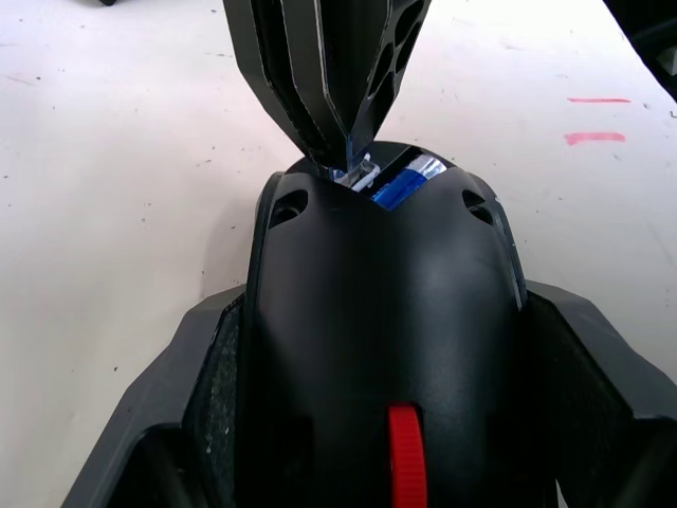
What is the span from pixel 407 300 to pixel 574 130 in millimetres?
113

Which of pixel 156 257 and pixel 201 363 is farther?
pixel 156 257

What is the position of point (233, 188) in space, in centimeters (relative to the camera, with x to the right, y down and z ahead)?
(-3.2, -1.9, 12.6)

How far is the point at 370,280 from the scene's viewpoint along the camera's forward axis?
3.13 inches

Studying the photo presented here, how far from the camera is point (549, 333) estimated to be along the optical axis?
0.077m

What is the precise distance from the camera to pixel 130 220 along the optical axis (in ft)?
0.394

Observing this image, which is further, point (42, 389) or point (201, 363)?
point (42, 389)

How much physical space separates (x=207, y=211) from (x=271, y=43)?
0.062 metres

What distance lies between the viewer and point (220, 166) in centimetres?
13.1

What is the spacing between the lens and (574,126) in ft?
0.489

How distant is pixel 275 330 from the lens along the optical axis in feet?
0.250

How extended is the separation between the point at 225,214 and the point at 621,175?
12.8 centimetres

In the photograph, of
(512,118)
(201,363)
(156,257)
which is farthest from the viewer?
(512,118)

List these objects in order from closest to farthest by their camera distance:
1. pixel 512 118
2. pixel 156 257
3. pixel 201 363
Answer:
pixel 201 363 < pixel 156 257 < pixel 512 118

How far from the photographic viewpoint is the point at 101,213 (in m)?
0.121

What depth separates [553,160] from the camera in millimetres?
139

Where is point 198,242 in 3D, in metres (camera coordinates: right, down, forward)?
(-0.039, -0.002, 0.116)

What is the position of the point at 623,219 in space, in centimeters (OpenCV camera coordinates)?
(8.7, -0.9, 12.5)

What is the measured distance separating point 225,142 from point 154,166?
24mm

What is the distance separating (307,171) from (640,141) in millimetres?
123

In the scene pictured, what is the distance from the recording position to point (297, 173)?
10.2 centimetres

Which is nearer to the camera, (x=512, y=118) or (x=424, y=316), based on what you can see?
(x=424, y=316)
